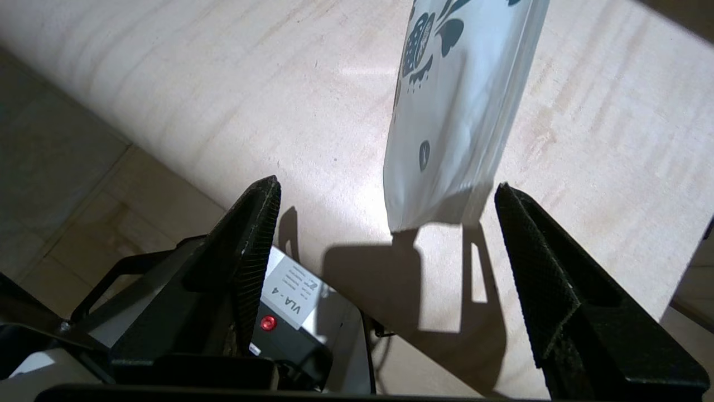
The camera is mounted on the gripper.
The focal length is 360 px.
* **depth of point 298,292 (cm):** 65.1
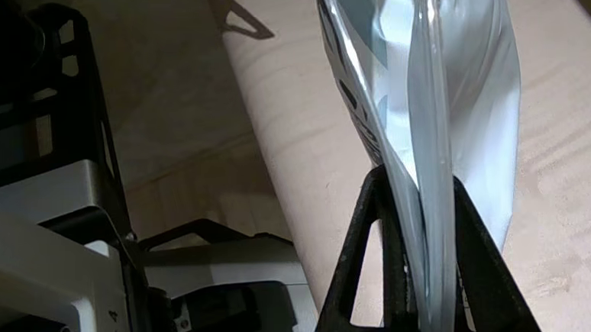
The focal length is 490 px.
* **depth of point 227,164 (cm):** 124.4
